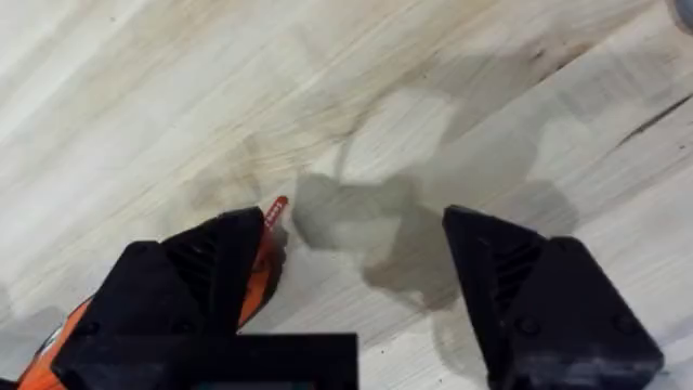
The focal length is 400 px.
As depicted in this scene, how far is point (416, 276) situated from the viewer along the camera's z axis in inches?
10.94

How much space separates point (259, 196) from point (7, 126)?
251mm

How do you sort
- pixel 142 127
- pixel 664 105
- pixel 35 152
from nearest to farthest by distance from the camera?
1. pixel 664 105
2. pixel 142 127
3. pixel 35 152

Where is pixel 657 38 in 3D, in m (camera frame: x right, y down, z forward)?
(0.184, -0.090, 0.237)

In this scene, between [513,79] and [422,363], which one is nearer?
[513,79]

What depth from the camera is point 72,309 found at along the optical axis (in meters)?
0.349

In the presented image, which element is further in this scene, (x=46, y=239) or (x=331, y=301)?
(x=46, y=239)

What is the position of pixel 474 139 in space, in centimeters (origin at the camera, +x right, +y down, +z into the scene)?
(8.2, -3.3, 26.4)

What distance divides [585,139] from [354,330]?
20.3 centimetres

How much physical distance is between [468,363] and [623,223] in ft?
0.445

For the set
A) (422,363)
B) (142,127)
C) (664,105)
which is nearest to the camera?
(664,105)

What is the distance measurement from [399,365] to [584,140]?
0.197 metres

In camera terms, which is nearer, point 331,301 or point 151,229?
point 331,301

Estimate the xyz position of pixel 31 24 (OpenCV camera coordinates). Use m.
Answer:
(-0.275, -0.142, 0.340)

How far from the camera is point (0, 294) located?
367 millimetres

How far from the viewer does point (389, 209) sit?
0.917 ft

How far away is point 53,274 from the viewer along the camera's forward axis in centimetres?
35.2

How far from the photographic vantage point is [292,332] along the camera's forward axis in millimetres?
302

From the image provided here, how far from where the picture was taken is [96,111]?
331 mm

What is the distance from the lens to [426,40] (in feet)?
0.877

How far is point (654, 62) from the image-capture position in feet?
0.780

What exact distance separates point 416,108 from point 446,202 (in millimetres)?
67

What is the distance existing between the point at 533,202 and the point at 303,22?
0.202m
